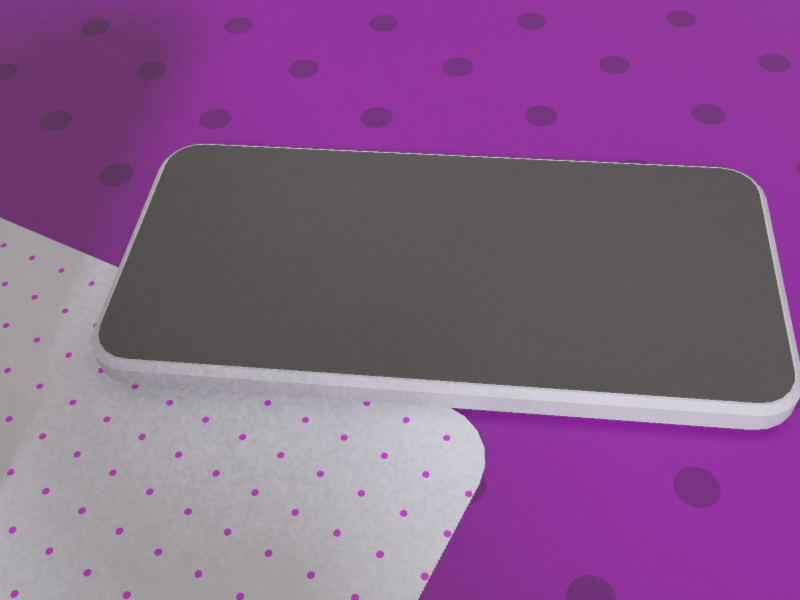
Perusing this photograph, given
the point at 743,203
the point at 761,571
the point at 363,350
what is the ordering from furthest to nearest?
the point at 743,203 → the point at 363,350 → the point at 761,571

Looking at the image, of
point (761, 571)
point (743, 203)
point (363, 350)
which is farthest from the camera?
point (743, 203)

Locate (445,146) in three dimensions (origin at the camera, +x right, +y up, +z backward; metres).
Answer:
(0.012, 0.041, -0.243)

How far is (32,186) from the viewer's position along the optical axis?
0.239m

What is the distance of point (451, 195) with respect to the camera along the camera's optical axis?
219 millimetres

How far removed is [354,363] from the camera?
0.188 m

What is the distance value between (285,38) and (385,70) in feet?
0.115

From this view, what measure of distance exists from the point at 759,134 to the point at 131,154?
16.7cm

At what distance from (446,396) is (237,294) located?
5.2 centimetres

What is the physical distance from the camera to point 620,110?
25.0 cm

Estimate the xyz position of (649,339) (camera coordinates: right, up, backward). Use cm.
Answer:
(5.2, -0.8, -18.9)

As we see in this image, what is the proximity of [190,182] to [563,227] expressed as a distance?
0.299ft

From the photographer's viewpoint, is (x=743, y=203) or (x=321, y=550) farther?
(x=743, y=203)

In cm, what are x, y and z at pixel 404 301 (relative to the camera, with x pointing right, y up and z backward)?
(0.1, 0.0, -19.8)

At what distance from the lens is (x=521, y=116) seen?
250mm

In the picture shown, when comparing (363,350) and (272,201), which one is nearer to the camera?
(363,350)

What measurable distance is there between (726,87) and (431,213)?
100mm

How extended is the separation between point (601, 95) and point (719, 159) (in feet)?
0.125

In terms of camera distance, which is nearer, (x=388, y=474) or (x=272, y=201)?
(x=388, y=474)

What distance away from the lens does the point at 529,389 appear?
183mm

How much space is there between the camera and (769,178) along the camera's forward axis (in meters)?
0.231

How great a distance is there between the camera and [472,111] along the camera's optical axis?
0.252m

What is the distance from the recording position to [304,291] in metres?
0.201
